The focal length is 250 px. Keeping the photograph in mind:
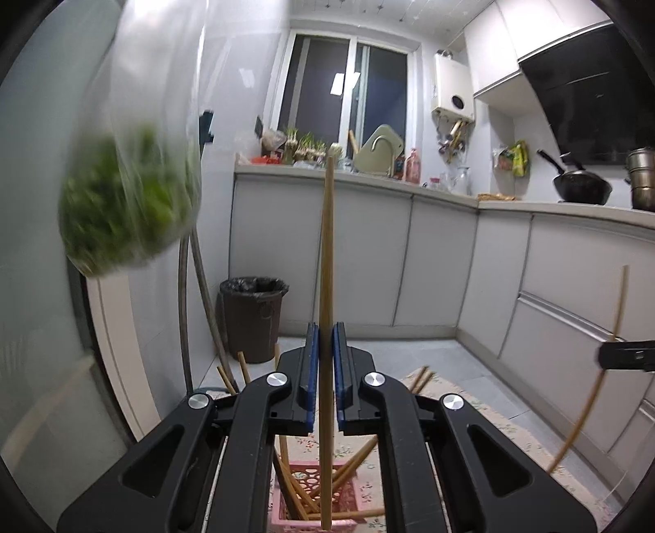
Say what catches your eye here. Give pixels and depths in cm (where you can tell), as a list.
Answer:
- upright wooden chopstick (326, 262): 15.0 cm
- pink holder (315, 492)

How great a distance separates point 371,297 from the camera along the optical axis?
3.860 ft

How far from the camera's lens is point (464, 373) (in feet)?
3.089

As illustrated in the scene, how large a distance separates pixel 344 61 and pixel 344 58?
0.029m

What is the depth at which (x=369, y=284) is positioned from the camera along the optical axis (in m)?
1.160

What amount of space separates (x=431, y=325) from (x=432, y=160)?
1.156 m

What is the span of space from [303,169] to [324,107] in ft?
3.244

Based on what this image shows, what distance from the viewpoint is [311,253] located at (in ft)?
3.617

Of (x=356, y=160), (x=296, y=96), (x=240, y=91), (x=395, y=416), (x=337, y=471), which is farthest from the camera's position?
(x=296, y=96)

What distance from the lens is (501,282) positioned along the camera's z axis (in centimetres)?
94.7

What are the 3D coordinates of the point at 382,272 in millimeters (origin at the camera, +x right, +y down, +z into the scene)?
(255, 23, 1154)

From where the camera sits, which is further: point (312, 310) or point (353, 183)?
point (312, 310)

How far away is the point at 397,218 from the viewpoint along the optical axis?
1106 mm

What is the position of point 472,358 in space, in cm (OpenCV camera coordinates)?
(73.7, 46.1, 107.3)

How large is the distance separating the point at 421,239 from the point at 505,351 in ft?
2.178

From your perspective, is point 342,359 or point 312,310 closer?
point 342,359

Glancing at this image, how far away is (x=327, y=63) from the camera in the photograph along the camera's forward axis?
1.520 metres

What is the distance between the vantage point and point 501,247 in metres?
0.962
